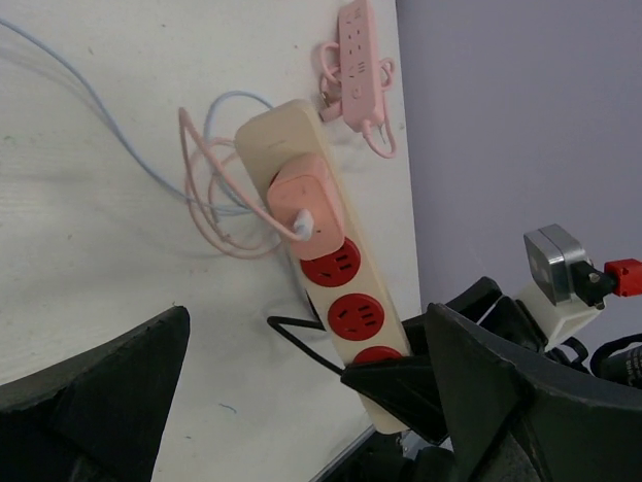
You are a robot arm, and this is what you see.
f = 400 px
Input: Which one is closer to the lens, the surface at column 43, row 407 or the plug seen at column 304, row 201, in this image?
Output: The surface at column 43, row 407.
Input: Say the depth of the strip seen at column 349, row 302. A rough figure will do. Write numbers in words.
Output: Twenty-five centimetres.
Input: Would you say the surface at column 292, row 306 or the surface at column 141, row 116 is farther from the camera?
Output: The surface at column 292, row 306.
